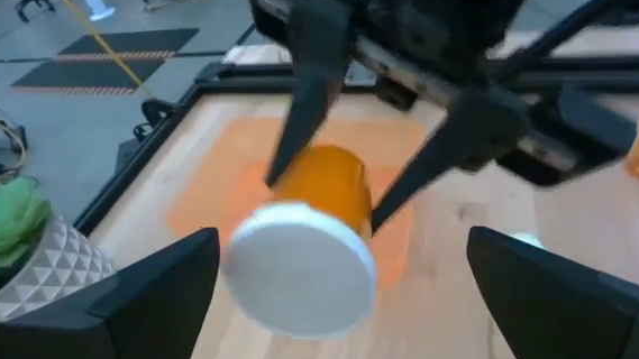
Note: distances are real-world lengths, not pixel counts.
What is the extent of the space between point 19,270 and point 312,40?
1.008 feet

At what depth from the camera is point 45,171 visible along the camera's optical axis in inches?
87.02

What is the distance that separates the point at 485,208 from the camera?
1.303 ft

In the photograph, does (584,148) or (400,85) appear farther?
(400,85)

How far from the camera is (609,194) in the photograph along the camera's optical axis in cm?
38.1

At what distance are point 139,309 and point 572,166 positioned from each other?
0.563 ft

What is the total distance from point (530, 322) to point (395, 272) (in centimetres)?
28.1

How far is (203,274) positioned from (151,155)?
54.4cm

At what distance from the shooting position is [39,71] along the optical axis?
3376mm

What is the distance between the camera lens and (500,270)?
0.09 metres

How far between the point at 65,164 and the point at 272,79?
217.5cm

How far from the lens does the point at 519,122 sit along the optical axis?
0.459ft

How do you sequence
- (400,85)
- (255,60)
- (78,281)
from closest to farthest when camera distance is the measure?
(400,85) < (78,281) < (255,60)

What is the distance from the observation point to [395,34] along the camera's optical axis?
0.544 feet

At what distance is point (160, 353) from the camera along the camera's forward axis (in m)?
0.07

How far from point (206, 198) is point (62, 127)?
275.6 centimetres

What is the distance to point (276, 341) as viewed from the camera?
0.34 metres

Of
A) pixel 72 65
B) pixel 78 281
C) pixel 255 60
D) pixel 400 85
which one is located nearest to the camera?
pixel 400 85

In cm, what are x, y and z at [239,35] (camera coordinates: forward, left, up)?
(305.9, 67.6, 122.1)

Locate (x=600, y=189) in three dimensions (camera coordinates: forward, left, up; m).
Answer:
(0.388, -0.298, -0.010)

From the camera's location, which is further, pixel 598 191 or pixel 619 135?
pixel 598 191

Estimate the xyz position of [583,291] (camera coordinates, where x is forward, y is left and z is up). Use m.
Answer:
(0.068, -0.049, -0.021)

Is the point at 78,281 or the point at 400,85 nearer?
the point at 400,85
